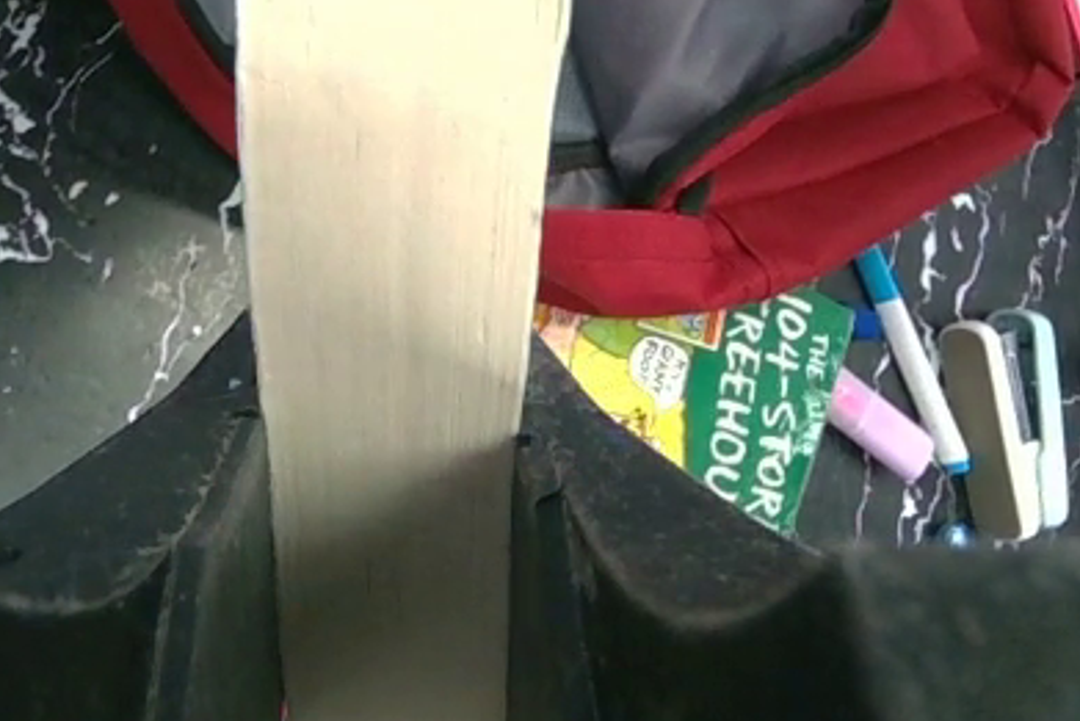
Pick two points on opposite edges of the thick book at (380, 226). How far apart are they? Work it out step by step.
Actual size ~ 2.3 cm
Edge pixels: (250, 220), (537, 235)
Size in pixels = sqrt((537 - 250)**2 + (235 - 220)**2) = 287 px
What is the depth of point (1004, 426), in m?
0.552
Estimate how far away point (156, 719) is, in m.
0.062
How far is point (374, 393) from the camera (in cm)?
10.1
